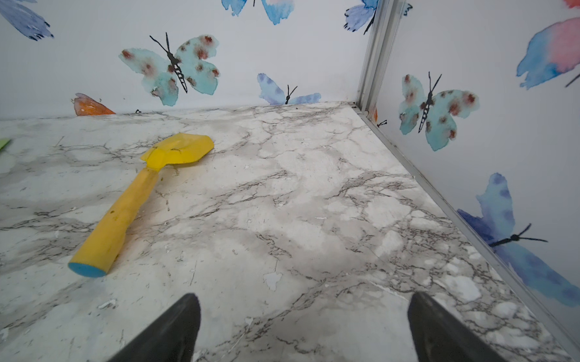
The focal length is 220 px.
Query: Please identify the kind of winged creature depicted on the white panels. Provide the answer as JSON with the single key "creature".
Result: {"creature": "butterfly"}
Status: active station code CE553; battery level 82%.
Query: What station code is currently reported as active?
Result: The active station code is CE553.
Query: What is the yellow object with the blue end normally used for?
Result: Digging or scooping
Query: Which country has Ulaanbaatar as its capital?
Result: Mongolia
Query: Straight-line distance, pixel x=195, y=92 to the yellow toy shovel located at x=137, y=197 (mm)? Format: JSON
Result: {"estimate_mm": 261}
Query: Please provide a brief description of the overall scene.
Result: A yellow toy shovel with a blue end lies on a white surface with grey marble-like veining. White panels decorated with colourful butterflies stand behind the surface and along its right side. Two dark gripper fingers are visible at the bottom of the view.
